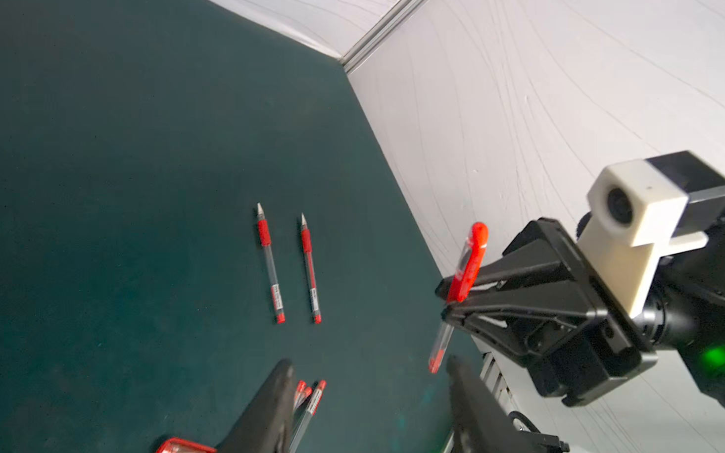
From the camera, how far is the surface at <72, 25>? Roughly 32.8 centimeters.
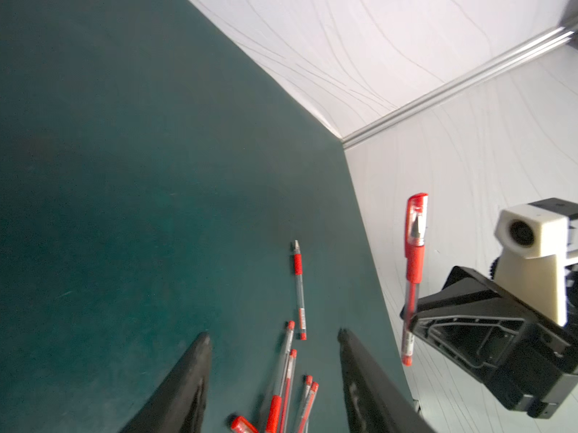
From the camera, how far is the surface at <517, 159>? Roughly 62.1 centimeters.
